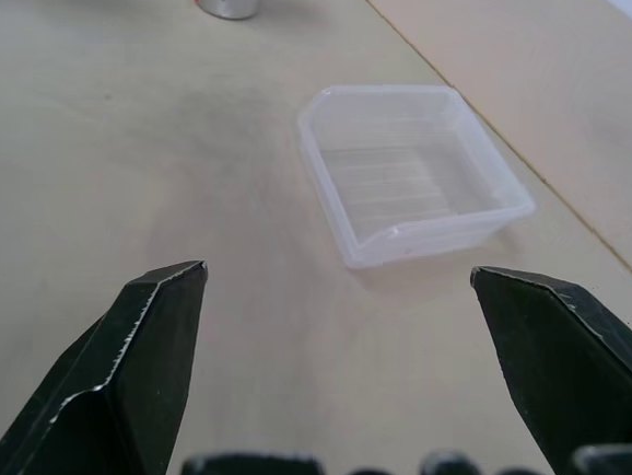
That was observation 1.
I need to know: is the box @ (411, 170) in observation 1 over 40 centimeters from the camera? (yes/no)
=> No.
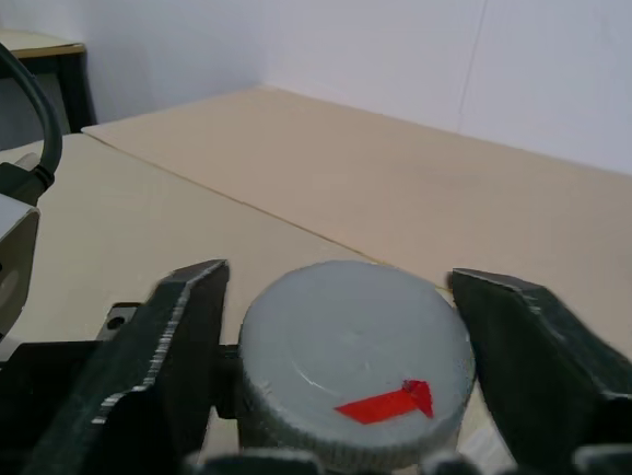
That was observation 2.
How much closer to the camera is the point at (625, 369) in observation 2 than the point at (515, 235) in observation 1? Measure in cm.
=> 22.9
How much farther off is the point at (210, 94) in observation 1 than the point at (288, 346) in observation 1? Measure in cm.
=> 8.2
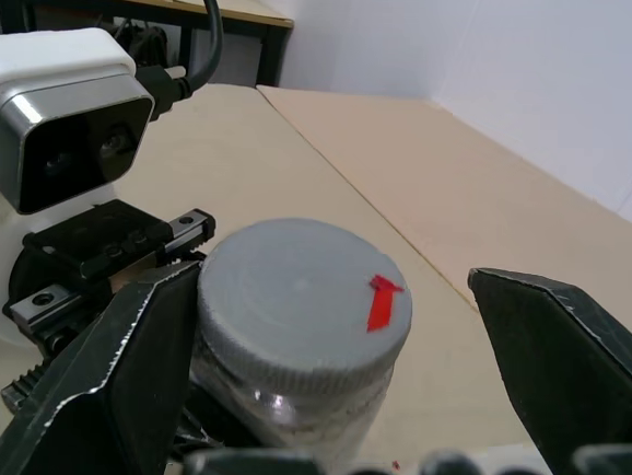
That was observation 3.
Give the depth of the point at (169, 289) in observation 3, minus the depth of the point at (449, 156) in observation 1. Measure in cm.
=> -22.7
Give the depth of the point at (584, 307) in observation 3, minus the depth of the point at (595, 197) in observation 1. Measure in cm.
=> -26.7
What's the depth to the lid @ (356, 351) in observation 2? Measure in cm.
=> 7.8
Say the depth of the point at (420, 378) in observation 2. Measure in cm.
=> 7.5
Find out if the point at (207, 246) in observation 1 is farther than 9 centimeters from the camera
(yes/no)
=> Yes.
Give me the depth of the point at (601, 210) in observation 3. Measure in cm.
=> 63.6
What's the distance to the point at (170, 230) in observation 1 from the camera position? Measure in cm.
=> 21.9
